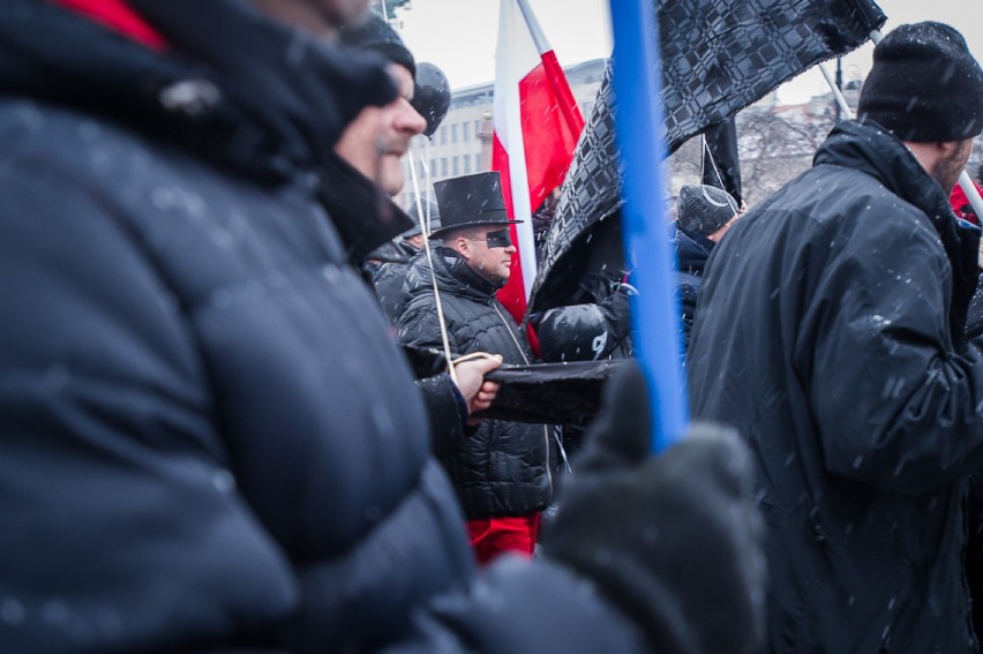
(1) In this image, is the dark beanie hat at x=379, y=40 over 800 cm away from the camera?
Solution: No.
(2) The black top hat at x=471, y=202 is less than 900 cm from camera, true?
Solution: Yes.
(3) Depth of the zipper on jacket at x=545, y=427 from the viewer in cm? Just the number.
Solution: 432
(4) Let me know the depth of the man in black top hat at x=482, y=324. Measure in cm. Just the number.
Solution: 436
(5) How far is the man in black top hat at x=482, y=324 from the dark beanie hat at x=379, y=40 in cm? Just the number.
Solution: 125
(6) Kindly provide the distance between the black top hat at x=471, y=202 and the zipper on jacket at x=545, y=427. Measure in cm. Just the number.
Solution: 78
